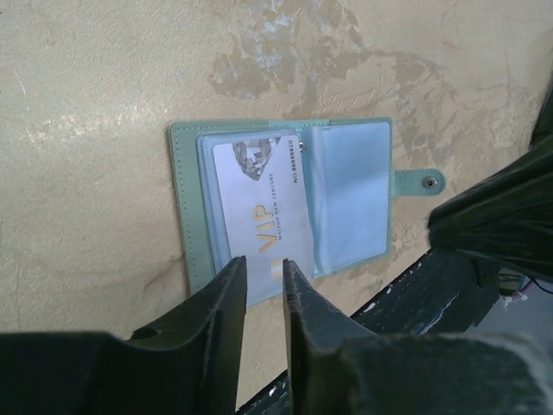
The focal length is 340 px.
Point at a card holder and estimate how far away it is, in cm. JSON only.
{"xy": [352, 183], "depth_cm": 21.7}
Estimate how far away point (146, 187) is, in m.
0.160
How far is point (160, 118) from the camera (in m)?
0.161
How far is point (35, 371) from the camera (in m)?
0.030
